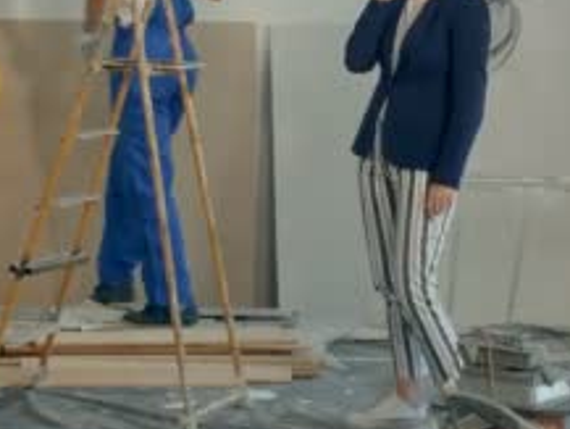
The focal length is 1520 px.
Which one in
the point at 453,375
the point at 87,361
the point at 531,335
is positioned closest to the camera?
the point at 453,375

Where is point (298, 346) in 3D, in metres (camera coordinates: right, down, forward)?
(0.04, 0.44, 5.15)

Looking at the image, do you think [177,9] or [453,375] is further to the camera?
[177,9]

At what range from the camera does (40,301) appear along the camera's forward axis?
6.13 metres

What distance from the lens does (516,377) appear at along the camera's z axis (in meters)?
3.44

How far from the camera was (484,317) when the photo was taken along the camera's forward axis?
5.98 meters

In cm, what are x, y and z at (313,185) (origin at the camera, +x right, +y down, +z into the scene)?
(12, -12, 615)

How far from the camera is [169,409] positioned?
172 inches

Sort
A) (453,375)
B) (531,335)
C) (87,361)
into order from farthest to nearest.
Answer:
1. (531,335)
2. (87,361)
3. (453,375)

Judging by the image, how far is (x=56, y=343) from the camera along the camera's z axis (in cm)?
503

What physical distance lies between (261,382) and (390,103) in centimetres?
115

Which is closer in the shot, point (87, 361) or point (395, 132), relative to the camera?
point (395, 132)

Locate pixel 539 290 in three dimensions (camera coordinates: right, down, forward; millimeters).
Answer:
(1000, 297, 6036)

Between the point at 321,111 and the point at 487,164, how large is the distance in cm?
72

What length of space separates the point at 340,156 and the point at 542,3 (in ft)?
3.51

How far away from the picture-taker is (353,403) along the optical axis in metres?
4.59

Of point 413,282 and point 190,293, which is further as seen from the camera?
point 190,293

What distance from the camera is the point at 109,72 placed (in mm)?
5936

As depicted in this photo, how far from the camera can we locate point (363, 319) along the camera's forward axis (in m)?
6.08

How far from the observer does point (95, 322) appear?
5.53m

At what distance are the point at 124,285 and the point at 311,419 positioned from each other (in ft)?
5.32

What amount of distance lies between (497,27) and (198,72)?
126cm

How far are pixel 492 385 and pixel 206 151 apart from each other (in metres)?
2.90
